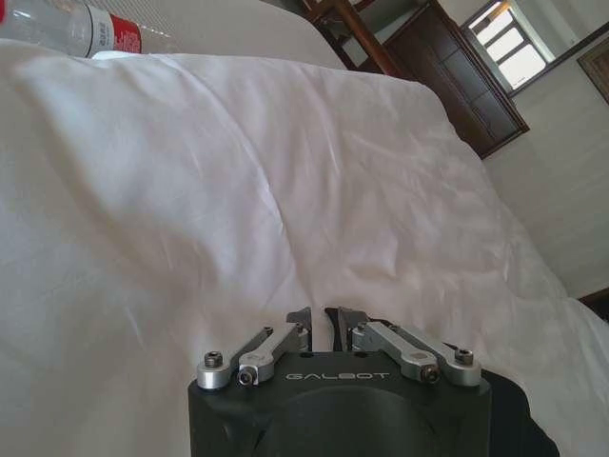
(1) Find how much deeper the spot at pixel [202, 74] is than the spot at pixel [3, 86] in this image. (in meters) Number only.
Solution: 0.10
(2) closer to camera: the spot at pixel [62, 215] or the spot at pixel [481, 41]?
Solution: spot at pixel [62, 215]
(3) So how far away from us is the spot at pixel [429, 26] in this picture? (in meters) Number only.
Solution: 2.68
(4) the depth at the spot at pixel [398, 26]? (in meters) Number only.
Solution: 2.92
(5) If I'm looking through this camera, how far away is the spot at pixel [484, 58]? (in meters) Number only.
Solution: 2.97
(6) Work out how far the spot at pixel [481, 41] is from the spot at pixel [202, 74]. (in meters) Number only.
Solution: 3.37
